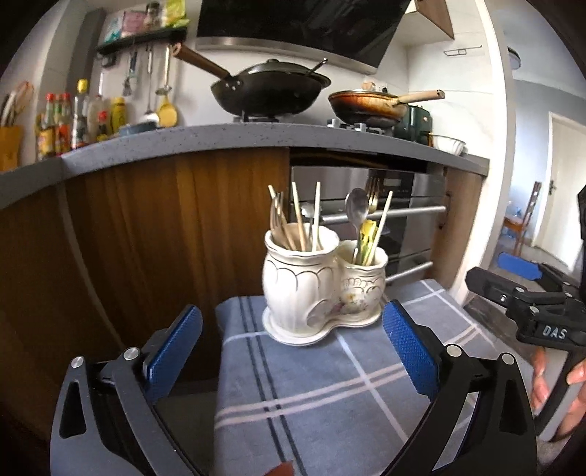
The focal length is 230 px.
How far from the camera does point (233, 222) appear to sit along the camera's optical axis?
42.7 cm

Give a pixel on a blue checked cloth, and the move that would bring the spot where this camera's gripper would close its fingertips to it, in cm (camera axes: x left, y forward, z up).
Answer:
(322,395), offset (-3.5, 8.9, -14.7)

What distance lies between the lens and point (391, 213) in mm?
527

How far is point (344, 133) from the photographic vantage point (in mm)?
408

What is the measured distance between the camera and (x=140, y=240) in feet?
1.180

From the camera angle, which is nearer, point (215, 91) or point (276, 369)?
point (276, 369)

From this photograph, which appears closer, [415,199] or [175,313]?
[175,313]

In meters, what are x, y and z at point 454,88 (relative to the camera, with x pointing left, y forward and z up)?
(-0.873, 0.767, 0.832)

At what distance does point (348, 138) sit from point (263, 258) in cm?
31.0

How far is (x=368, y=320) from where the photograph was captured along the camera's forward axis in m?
0.309

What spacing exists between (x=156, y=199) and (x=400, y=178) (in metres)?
0.587

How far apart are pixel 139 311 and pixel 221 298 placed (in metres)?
0.204

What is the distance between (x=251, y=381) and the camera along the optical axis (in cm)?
23.5

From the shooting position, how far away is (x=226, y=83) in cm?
46.9

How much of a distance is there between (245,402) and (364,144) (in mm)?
500

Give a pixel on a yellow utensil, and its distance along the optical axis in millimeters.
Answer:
(367, 234), 317 millimeters

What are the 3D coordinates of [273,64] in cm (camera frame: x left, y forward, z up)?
(5.3, 46.8, 47.6)

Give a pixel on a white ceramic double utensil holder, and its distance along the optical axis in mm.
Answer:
(322, 286), 242 mm

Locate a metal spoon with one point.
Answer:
(357, 212)

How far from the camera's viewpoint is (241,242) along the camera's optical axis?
1.474ft

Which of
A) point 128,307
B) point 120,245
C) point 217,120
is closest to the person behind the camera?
point 120,245
